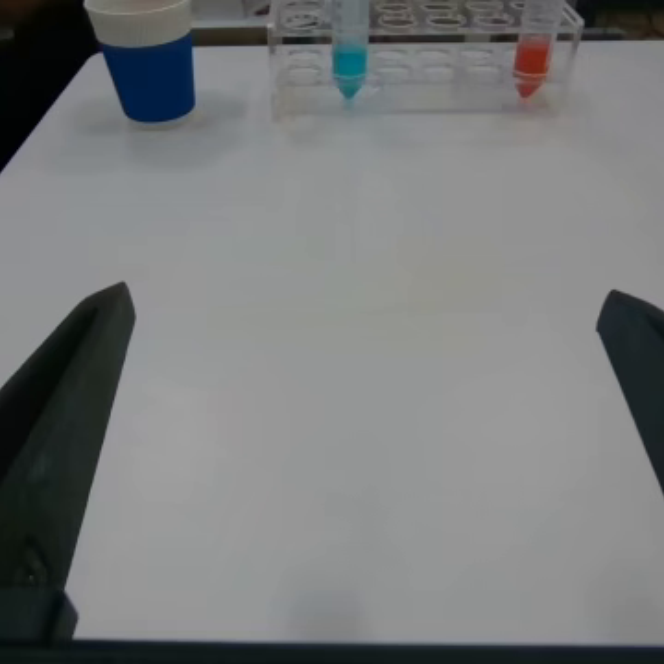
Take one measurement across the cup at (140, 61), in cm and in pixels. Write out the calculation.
True size ≈ 6.1 cm
Edges: (108, 63), (191, 59)
Size in pixels = sqrt((191 - 108)^2 + (63 - 59)^2) = 83 px
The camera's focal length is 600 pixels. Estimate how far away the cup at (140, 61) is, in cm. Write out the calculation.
Distance from the camera = focal length * true size / size in pixels = 600 * 6.1 / 83 = 44.1 cm
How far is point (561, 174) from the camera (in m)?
0.424
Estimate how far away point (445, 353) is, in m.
0.303
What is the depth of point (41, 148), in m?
0.460
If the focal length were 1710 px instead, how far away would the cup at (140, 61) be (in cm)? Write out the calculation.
Distance from the camera = focal length * true size / size in pixels = 1710 * 6.1 / 83 = 125.7 cm
